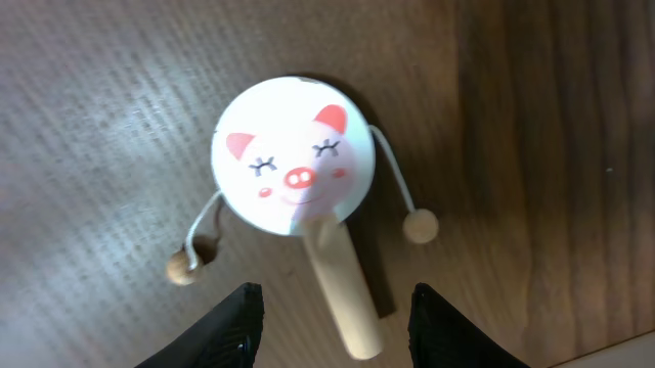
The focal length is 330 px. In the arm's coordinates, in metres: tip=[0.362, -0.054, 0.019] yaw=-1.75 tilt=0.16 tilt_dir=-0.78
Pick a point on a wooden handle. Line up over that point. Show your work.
Wooden handle: at (329, 243)
Going straight down, the gripper lands at: (320, 257)
Error right in the picture: about 0.003 m
Error up in the picture: about 0.006 m
Picture right, in the arm's axes = (cos(yaw), sin(yaw)) = (cos(-1.75), sin(-1.75)) = (-0.178, -0.984)
Picture up, in the arm's axes = (-sin(yaw), cos(yaw)) = (0.984, -0.178)
Move = error right * picture right + error up * picture up = 0.003 * (-0.178, -0.984) + 0.006 * (0.984, -0.178) = (0.005, -0.004) m
Target = tip + move = (0.362, -0.054) + (0.005, -0.004) = (0.367, -0.058) m
Distance to move = sqrt(0.005^2 + (-0.004)^2) = 0.006 m
Lined up before moving (within 0.02 m)? 0.006 < 0.02, so yes
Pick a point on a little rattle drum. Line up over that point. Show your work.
Little rattle drum: at (294, 149)
Going straight down, the gripper lands at: (320, 257)
Error right in the picture: about -0.009 m
Error up in the picture: about 0.039 m
Picture right, in the arm's axes = (cos(yaw), sin(yaw)) = (cos(-1.75), sin(-1.75)) = (-0.178, -0.984)
Picture up, in the arm's axes = (-sin(yaw), cos(yaw)) = (0.984, -0.178)
Move = error right * picture right + error up * picture up = -0.009 * (-0.178, -0.984) + 0.039 * (0.984, -0.178) = (0.040, 0.002) m
Target = tip + move = (0.362, -0.054) + (0.040, 0.002) = (0.402, -0.052) m
Distance to move = sqrt(0.040^2 + 0.002^2) = 0.040 m
Lined up before moving (within 0.02 m)? 0.040 >= 0.02, so no
